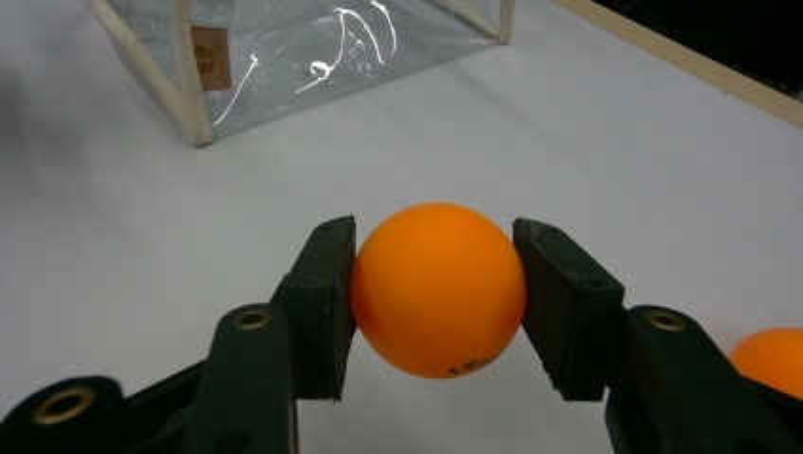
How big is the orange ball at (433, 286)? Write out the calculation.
Physical span ≈ 3.3 cm
Edge pixels: (376, 229), (499, 352)
Apparent span = √((499 - 376)² + (352 - 229)²) = 174 px
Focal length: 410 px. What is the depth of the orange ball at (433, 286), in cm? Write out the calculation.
Depth = focal length × physical span / apparent span = 410 × 3.3 / 174 = 7.8 cm
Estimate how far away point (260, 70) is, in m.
0.276
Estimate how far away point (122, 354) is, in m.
0.151
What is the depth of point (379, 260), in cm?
7.8
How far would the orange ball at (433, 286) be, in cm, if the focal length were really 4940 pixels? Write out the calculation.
Depth = focal length × physical span / apparent span = 4940 × 3.3 / 174 = 93.7 cm
